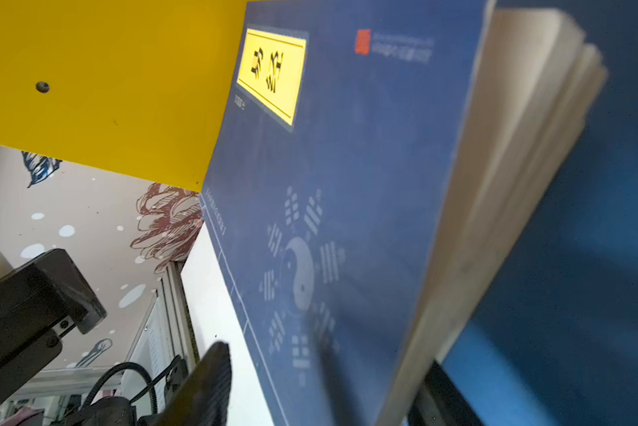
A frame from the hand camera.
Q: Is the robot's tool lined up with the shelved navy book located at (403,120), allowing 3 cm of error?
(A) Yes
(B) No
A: B
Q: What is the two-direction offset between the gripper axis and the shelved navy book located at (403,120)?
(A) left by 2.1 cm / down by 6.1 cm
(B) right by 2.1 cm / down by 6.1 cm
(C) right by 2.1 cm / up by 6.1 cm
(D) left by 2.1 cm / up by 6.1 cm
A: C
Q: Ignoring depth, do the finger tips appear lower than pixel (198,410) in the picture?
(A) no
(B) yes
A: A
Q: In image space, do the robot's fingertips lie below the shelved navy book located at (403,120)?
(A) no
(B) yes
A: B
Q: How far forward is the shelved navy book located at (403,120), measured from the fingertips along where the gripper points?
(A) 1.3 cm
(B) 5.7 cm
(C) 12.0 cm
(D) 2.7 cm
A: A
